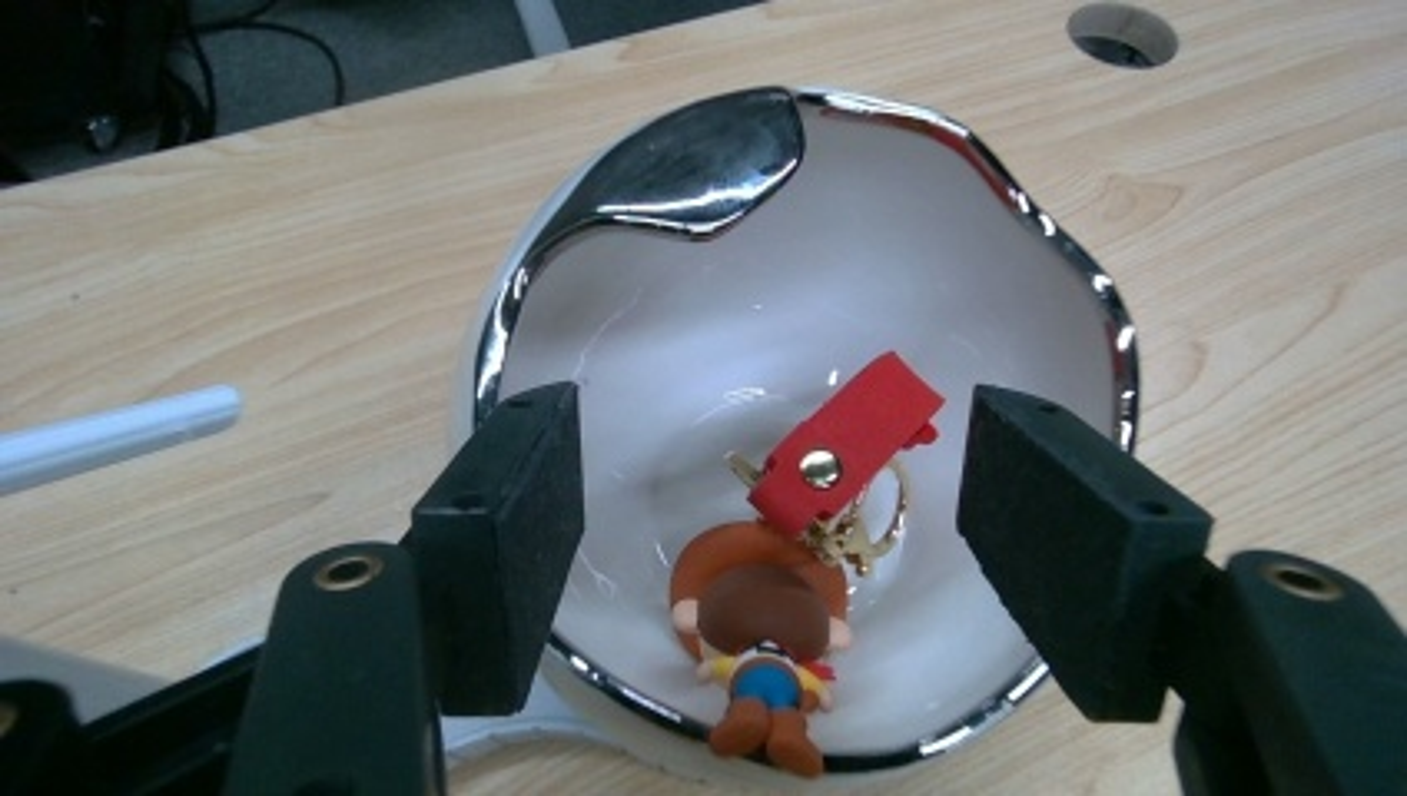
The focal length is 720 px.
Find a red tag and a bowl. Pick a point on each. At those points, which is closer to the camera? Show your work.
Red tag: at (867, 422), depth ~ 14.1 cm
Bowl: at (798, 233), depth ~ 17.1 cm
Comparison: 14.1 < 17.1
Closer: red tag
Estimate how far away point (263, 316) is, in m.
0.25
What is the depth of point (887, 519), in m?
0.17
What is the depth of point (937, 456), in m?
0.18
